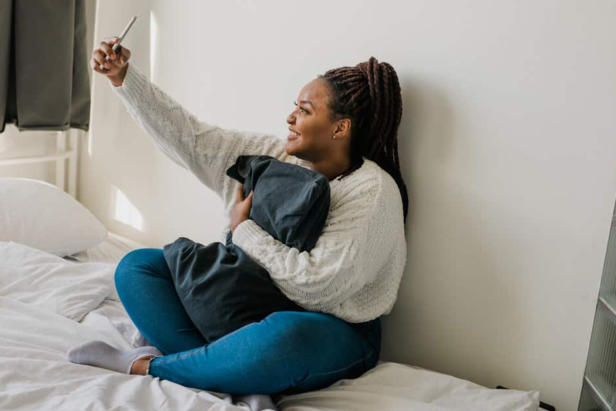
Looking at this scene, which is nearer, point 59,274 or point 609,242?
point 609,242

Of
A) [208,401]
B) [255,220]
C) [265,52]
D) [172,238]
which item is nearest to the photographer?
[208,401]

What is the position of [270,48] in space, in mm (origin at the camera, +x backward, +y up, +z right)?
(-1990, 449, -109)

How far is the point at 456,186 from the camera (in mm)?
1641

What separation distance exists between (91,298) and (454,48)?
1105mm

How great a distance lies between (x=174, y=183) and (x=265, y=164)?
790 mm

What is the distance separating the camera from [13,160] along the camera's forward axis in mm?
2460

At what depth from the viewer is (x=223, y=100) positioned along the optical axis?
2.14 metres

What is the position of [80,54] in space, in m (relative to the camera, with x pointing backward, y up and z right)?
(-2.42, 0.53, -0.79)

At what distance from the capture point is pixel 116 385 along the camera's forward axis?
137cm

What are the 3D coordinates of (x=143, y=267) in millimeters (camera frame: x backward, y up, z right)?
(-1650, -147, -390)

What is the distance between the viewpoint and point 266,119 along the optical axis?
2.01 m

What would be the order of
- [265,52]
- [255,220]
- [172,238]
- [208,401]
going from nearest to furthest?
[208,401] → [255,220] → [265,52] → [172,238]

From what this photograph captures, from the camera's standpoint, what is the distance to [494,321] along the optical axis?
162 centimetres

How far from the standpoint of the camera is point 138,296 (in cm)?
160

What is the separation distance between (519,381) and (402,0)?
0.94 metres

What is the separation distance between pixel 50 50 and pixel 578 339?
184 centimetres

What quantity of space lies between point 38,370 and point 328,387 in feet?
1.96

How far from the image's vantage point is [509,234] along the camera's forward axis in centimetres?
156

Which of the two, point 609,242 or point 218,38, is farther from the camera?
point 218,38

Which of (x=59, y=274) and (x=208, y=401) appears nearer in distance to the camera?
(x=208, y=401)

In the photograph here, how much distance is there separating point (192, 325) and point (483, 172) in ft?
2.46

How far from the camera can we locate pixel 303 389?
1486 mm
